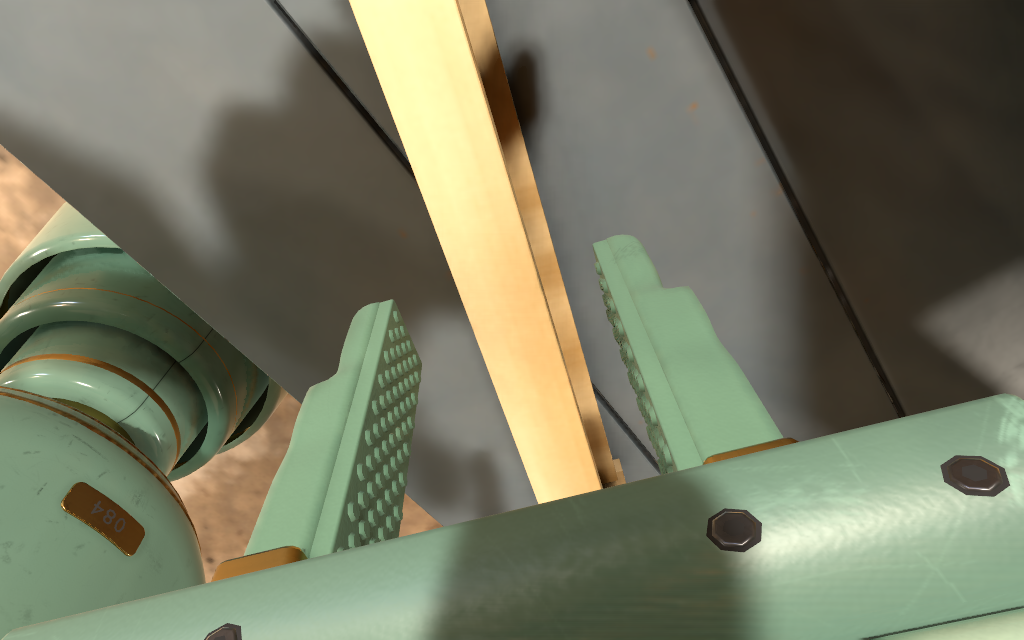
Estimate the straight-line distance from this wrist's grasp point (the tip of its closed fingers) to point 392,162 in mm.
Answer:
167

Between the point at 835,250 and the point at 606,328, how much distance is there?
123 millimetres

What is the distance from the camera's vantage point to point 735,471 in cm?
6.3

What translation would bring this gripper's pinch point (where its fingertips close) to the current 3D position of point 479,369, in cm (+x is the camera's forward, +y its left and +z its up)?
(20.4, 1.6, -3.1)

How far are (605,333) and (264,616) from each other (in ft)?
0.968

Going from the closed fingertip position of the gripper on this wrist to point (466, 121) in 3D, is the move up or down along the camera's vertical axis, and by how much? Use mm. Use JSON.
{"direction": "up", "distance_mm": 37}

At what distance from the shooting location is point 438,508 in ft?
1.345

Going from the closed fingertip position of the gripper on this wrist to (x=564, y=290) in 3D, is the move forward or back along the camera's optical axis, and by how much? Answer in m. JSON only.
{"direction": "forward", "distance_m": 0.159}

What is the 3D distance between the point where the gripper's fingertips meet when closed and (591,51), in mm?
169

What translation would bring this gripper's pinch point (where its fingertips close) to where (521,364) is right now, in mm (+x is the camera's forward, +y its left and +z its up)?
(9, -5, -15)

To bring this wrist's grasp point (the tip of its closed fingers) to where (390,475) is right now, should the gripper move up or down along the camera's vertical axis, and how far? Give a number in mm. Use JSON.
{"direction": "down", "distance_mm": 31}

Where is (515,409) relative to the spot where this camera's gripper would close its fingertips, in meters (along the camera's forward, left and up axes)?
(0.017, -0.003, -0.027)

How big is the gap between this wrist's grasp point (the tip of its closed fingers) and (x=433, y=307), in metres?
0.186

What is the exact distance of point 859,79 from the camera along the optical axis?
11.26 inches

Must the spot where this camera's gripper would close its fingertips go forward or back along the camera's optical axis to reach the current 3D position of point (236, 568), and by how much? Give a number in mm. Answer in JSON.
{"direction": "back", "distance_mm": 69}

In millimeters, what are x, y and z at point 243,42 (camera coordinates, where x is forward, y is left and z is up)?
(266, 112, 116)

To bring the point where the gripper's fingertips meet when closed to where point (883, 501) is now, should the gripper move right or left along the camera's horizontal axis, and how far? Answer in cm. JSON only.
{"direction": "right", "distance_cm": 3.4}

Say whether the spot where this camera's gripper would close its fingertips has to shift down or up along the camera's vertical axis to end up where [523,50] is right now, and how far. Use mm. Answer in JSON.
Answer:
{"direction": "up", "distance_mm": 112}

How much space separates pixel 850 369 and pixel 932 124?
13.9cm

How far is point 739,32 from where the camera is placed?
27.4 cm
